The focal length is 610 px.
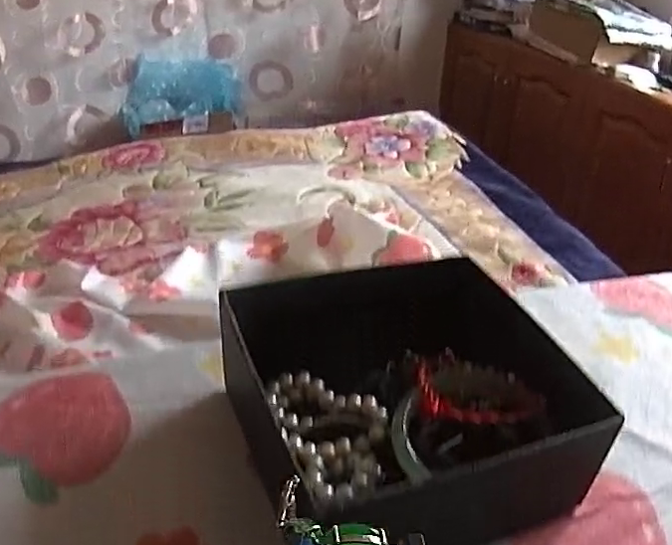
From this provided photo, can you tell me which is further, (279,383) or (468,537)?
(279,383)

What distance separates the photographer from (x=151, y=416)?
0.271 metres

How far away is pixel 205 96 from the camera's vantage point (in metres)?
1.891

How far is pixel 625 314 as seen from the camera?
14.85 inches

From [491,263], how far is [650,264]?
2.400ft

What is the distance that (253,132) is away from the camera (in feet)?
4.433

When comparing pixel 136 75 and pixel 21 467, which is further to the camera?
pixel 136 75

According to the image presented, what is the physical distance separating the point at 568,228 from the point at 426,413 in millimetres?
998

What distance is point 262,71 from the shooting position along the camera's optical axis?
2003 millimetres

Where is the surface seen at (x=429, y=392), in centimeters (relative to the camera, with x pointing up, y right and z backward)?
(-4.7, 3.7, -23.8)

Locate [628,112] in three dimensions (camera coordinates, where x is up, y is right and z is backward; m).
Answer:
(0.459, 0.762, -1.471)

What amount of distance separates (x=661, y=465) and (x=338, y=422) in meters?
0.163

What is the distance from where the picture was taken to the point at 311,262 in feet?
3.002

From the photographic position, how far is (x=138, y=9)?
176.9 centimetres

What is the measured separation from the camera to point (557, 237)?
3.586 feet

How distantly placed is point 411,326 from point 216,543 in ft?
0.467

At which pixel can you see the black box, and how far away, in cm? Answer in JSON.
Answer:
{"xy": [508, 491], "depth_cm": 19.9}

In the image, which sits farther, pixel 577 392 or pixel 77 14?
pixel 77 14
